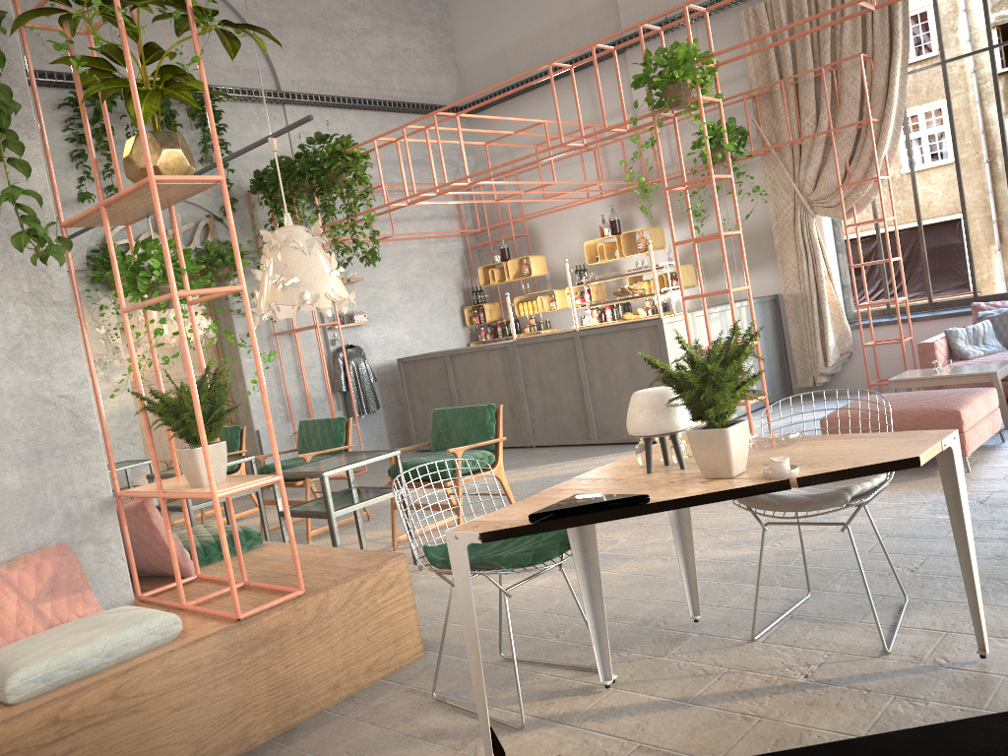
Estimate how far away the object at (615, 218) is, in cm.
1101.6
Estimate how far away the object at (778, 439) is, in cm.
336.2
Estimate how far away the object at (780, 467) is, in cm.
282.8
